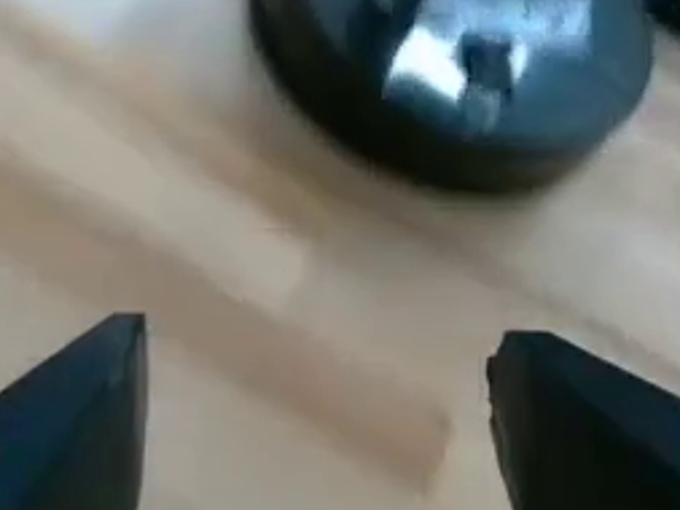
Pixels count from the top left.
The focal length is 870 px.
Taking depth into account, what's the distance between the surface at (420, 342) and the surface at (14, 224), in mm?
About 111 millimeters.
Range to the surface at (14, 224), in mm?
About 213 millimeters.
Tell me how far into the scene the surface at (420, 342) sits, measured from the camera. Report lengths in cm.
About 24.0 centimeters.
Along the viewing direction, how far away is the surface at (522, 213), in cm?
About 27.3 centimeters.
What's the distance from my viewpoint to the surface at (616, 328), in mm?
About 266 millimeters.
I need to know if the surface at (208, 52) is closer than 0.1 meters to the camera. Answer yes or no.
No.
